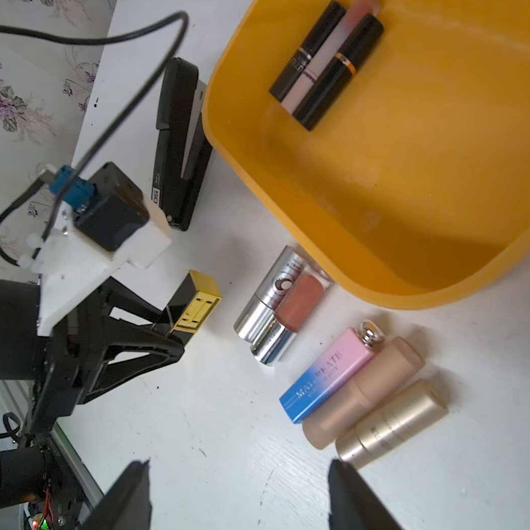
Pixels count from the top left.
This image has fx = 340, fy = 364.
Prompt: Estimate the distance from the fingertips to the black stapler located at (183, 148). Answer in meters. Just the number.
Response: 0.312

